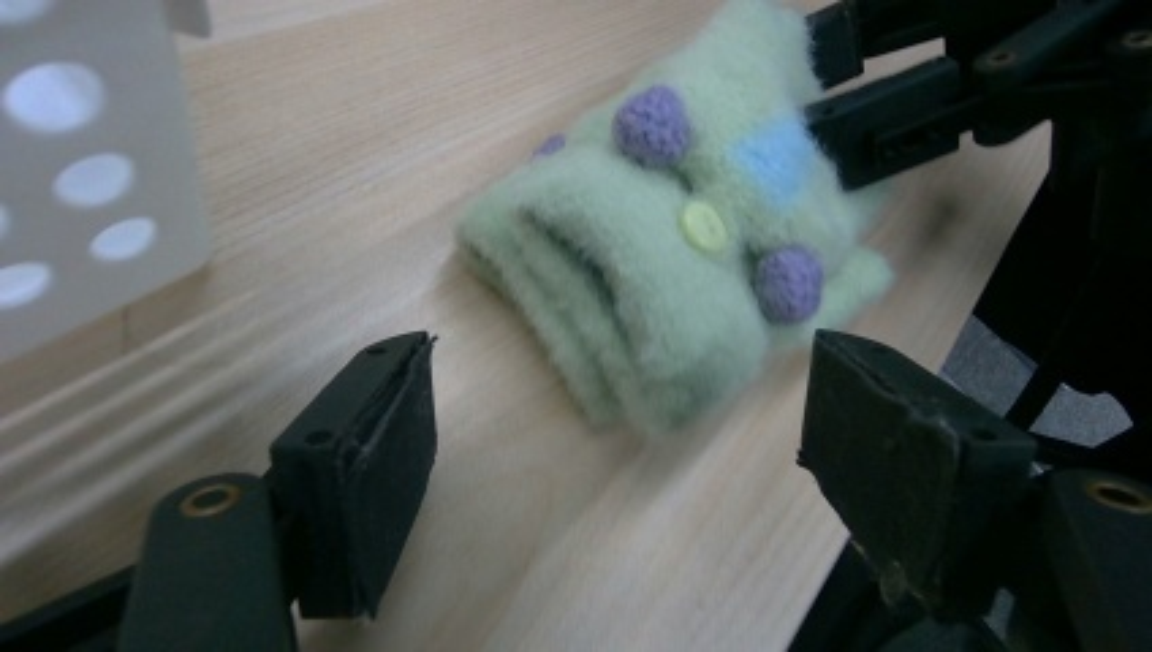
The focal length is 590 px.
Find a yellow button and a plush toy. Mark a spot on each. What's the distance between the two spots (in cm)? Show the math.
Yellow button: at (702, 224), depth ≈ 12.1 cm
Plush toy: at (667, 237), depth ≈ 11.8 cm
Offset in the image plane ≈ 0.8 cm
Depth offset = 12.1 - 11.8 = 0.3 cm
Distance = √(offset in the image plane² + depth offset²) = √(0.8² + 0.3²) = 0.9 cm
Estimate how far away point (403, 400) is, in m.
0.08
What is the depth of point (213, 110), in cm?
13.3
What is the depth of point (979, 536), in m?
0.07
